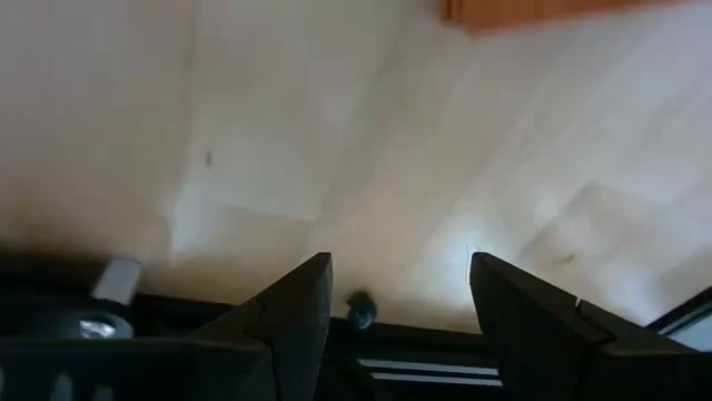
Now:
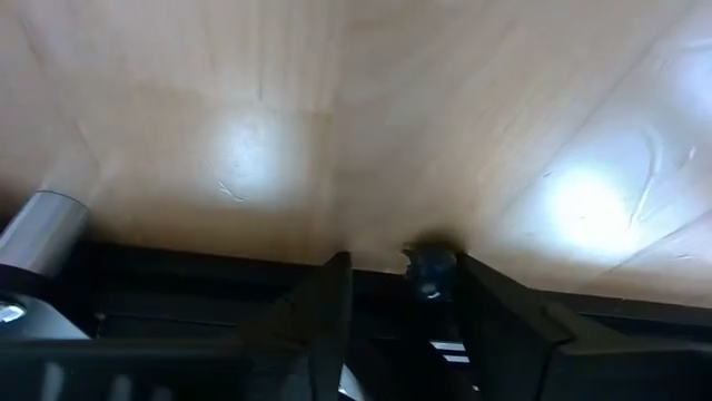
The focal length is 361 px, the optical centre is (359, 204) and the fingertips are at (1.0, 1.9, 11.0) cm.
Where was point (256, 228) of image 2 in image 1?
[252, 282]
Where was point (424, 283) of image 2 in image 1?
[357, 321]
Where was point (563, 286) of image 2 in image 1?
[435, 324]
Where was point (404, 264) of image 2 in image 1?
[346, 310]
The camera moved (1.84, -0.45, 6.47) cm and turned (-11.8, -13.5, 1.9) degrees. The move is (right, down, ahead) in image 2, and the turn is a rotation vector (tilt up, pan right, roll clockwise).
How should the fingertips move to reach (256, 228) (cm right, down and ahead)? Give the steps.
Match in image 1: (252, 282)
Lens distortion: small
Without the rotation = (252, 282) rotated by (11.8, 13.5, -1.9) degrees = (343, 207)
Parallax in x = 343 - 256 = 87 px
Pixels from centre = 343 - 359 = -16 px
Depth = (focal length * move right - pixels from centre * move ahead) / parallax = (361 * 1.84 - (-16) * 6.47) / 87 = (664.24 - (-103.52)) / 87 = 767.76 / 87 = 8.8 cm
Right of the camera = (x - centre x) * depth / focal length = (256 - 359) * 8.8 / 361 = -2.5 cm
Down from the camera = (y - centre y) * depth / focal length = (228 - 204) * 8.8 / 361 = 0.6 cm
From the fingertips = (right, down, depth) - fingertips = (-2.5, 0.6, 8.8) - (1.0, 1.9, 11.0) = (-3.5, -1.3, -2.2) cm
Between the fingers? no
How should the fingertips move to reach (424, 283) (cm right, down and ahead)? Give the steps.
Match in image 1: (357, 321)
Lens distortion: small
Without the rotation = (357, 321) rotated by (11.8, 13.5, -1.9) degrees = (445, 243)
Parallax in y = 243 - 283 = -40 px
Pixels from centre = 243 - 204 = 39 px
Depth = (focal length * move down - pixels from centre * move ahead) / parallax = (361 * (-0.45) - 39 * 6.47) / (-40) = (-162.45 - 252.33) / (-40) = -414.78 / (-40) = 10.4 cm
Right of the camera = (x - centre x) * depth / focal length = (424 - 359) * 10.4 / 361 = 1.9 cm
Down from the camera = (y - centre y) * depth / focal length = (283 - 204) * 10.4 / 361 = 2.3 cm
From the fingertips = (right, down, depth) - fingertips = (1.9, 2.3, 10.4) - (1.0, 1.9, 11.0) = (0.9, 0.4, -0.6) cm
Between the fingers? yes
